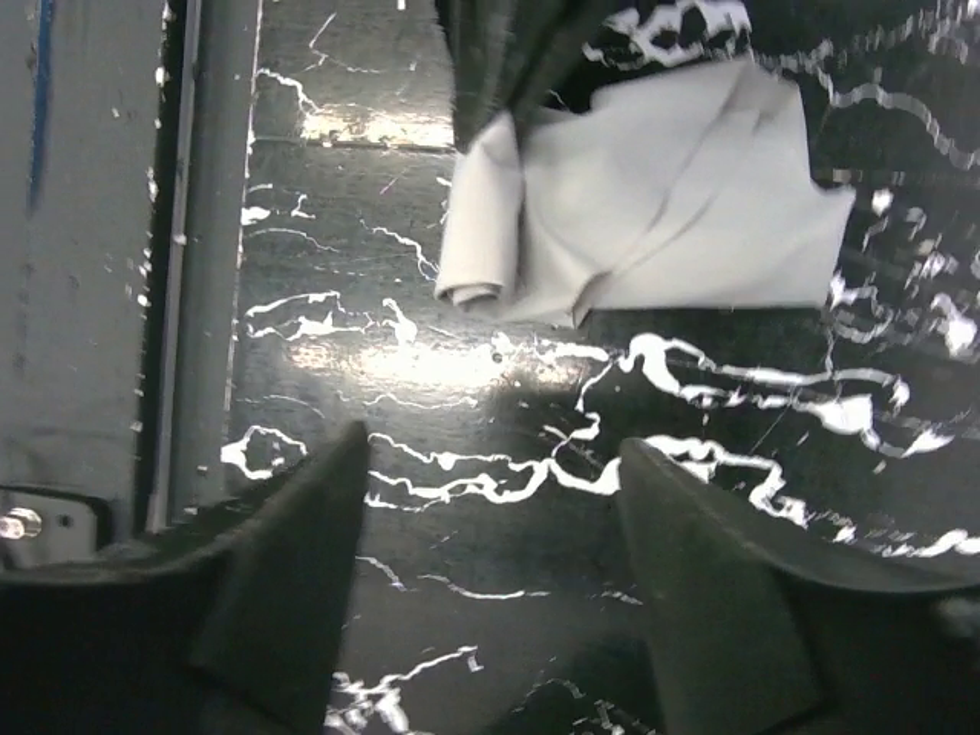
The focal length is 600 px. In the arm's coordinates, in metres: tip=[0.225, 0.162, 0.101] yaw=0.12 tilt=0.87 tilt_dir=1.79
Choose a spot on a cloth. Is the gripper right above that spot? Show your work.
Cloth: at (665, 198)
Going straight down, the gripper lands at: (519, 419)
Offset right in the picture ≈ 0.058 m
Offset up in the picture ≈ 0.085 m
Picture right, in the arm's axes = (cos(yaw), sin(yaw)) = (cos(0.12), sin(0.12)) = (0.993, 0.120)
Picture up, in the arm's axes = (-sin(yaw), cos(yaw)) = (-0.120, 0.993)
Move = offset right × picture right + offset up × picture up = 0.058 × (0.993, 0.120) + 0.085 × (-0.120, 0.993) = (0.047, 0.091) m
Target = tip + move = (0.225, 0.162) + (0.047, 0.091) = (0.272, 0.253) m
Length of the move = √(0.047² + 0.091²) = 0.102 m
Lined up (within 0.02 m)? 0.102 ≥ 0.02, so no
